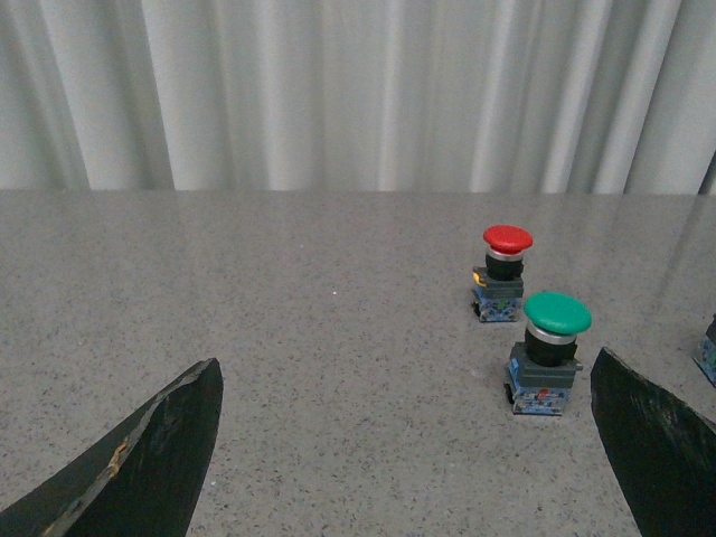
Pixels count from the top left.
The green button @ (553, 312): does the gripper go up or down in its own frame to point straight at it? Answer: down
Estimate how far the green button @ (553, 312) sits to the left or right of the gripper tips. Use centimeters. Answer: 10.1 centimeters to the right
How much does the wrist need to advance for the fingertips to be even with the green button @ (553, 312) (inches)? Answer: 5.1 inches
